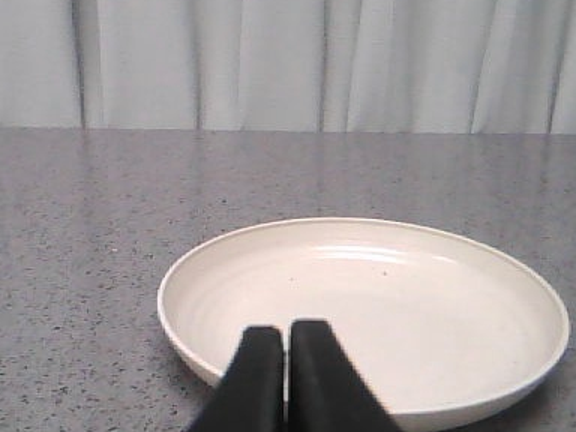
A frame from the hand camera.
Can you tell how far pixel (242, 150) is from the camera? Pixel (242, 150) sits about 707 mm away.
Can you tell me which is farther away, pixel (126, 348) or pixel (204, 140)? That would be pixel (204, 140).
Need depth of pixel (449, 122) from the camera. About 787 mm from the camera.
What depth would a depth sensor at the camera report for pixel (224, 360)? 343 mm or so.
